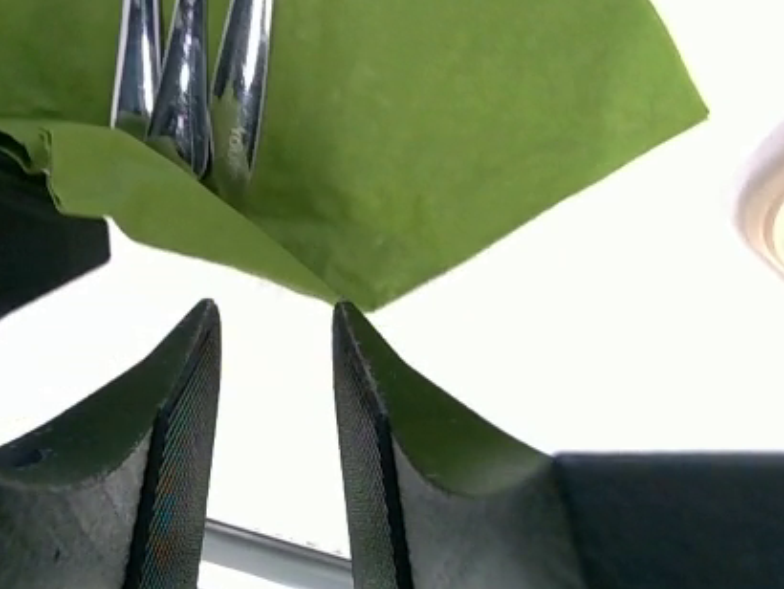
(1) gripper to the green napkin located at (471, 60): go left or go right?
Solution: Right.
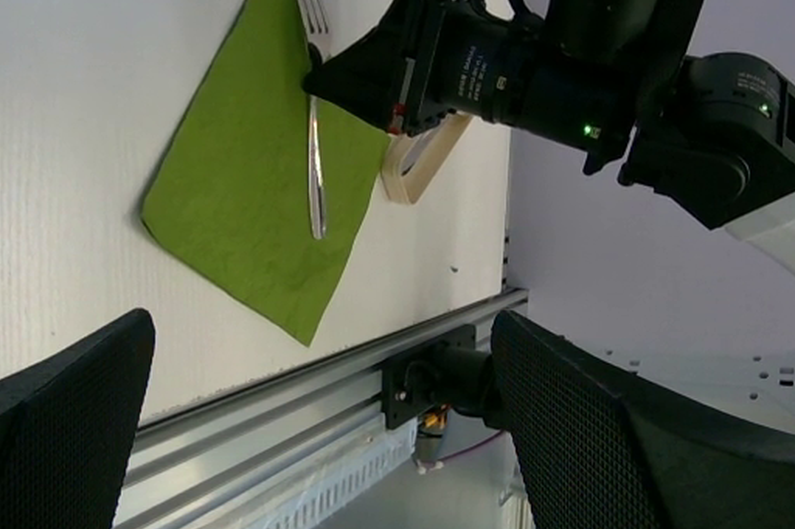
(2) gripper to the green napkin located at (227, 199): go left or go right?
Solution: Left.
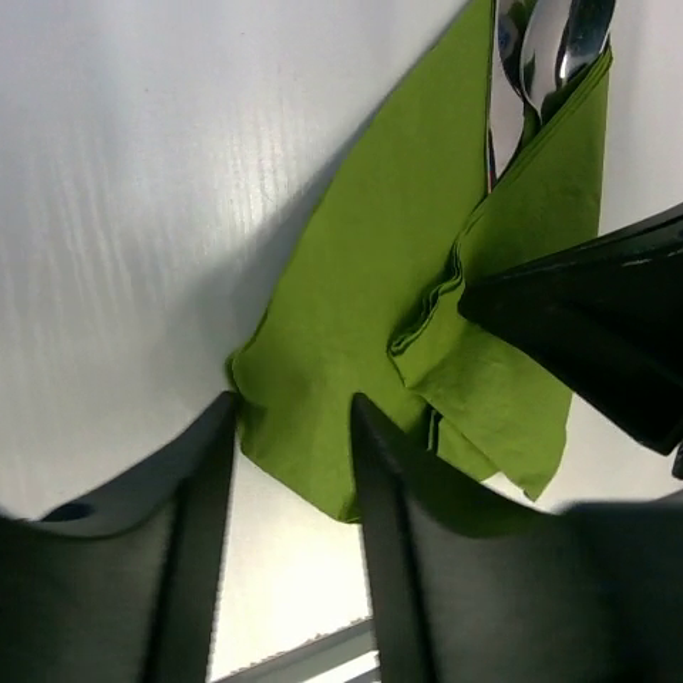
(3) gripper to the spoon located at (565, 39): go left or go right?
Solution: Right.
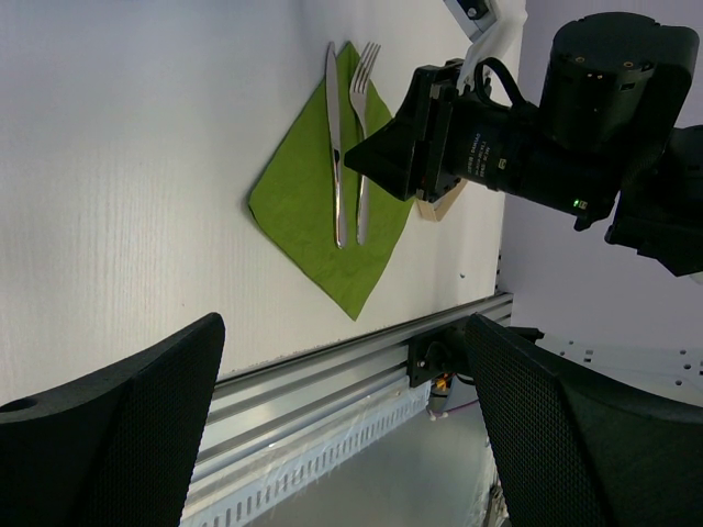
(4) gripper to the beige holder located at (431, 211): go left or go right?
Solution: Right.
